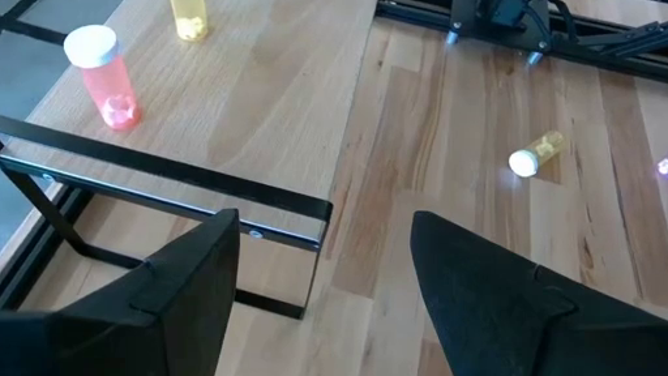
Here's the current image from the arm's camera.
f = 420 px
Relative to the yellow bottle at pixel 529,159, is the pink bottle at pixel 90,43 farther from or closer to the camera? closer
right or left: where does the yellow bottle at pixel 529,159 have to go to get to the pink bottle at pixel 90,43? left
With the yellow bottle at pixel 529,159 as the fixed target, is the pink bottle at pixel 90,43 moved down or up in the image? down
Does the pink bottle at pixel 90,43 measure more than 0.01 m in width? yes
